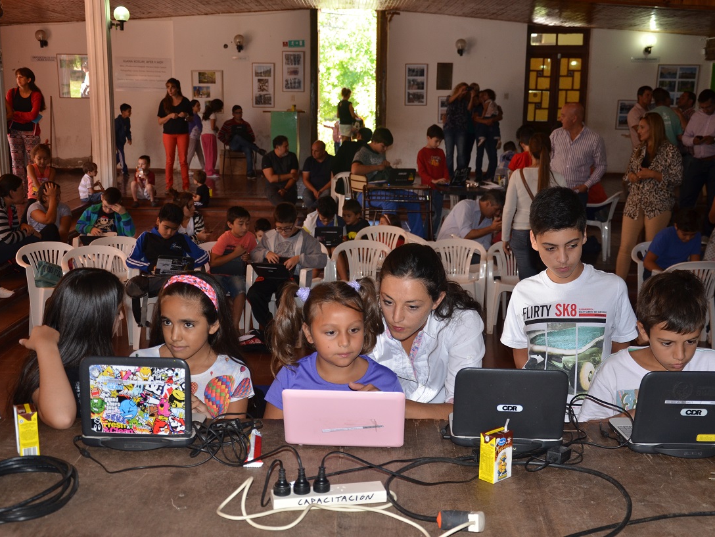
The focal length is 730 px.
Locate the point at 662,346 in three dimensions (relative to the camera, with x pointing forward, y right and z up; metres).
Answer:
(2.18, 0.91, -0.23)

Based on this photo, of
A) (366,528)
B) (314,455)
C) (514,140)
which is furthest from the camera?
(514,140)

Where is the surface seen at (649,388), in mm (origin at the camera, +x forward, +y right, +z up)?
(1812, 727, -298)

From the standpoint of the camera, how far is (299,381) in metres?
2.24

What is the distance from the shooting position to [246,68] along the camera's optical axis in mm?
13639

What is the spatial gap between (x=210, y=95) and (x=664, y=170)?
970 centimetres

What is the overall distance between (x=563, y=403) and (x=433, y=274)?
2.15 ft

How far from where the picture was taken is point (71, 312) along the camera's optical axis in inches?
92.3

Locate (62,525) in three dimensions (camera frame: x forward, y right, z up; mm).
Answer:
(1561, -631, -549)

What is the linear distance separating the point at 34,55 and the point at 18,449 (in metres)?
13.8

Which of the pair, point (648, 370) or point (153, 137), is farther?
point (153, 137)

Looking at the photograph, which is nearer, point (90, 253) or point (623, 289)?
point (623, 289)

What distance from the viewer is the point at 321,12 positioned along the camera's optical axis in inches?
538

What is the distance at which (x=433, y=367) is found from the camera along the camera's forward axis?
2.52m

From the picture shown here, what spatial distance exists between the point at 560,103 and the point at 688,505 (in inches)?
521

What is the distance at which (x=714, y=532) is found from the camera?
156 centimetres

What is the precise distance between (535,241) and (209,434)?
1329mm

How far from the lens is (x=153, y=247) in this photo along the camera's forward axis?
5383 mm

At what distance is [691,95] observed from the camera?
1013cm

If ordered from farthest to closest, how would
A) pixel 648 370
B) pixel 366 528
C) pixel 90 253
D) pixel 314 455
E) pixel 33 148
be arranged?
pixel 33 148 > pixel 90 253 > pixel 648 370 > pixel 314 455 > pixel 366 528

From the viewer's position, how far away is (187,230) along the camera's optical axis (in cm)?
706

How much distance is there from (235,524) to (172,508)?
16cm
